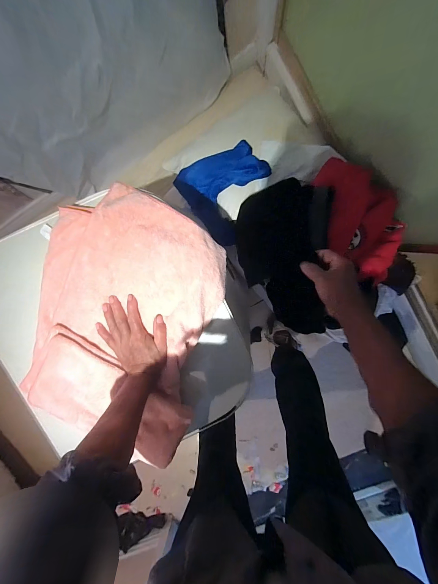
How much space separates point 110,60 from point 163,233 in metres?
0.487

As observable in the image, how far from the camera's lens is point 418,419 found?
0.322 metres

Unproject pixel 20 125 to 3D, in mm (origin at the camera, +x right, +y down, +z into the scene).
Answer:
(-497, -417, 659)

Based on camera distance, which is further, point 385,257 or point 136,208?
point 385,257

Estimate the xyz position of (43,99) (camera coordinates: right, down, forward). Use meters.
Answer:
(-0.423, -0.465, 0.635)

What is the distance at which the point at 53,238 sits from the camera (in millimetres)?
515

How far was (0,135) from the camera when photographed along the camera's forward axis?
649 mm

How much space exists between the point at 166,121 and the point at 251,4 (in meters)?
0.400

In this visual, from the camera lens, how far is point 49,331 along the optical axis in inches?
20.69

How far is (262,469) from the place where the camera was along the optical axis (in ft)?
3.664

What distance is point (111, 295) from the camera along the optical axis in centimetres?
52.2

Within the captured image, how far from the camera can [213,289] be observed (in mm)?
497

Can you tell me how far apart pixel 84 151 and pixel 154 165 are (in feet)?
0.790

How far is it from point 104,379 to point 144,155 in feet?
2.842

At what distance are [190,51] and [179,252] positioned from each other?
2.062 ft

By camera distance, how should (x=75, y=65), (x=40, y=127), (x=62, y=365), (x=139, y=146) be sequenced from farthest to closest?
(x=139, y=146), (x=40, y=127), (x=75, y=65), (x=62, y=365)

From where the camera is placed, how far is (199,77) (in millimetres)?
811

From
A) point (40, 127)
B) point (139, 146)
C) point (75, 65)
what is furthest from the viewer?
point (139, 146)

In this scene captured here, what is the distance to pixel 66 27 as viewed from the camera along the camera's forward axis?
52.2 cm

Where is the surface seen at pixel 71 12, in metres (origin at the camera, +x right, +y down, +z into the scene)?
(-0.281, -0.532, 0.501)

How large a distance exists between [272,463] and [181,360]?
871mm

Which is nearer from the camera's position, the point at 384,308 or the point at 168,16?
the point at 168,16

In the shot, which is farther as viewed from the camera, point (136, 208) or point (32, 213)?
point (32, 213)
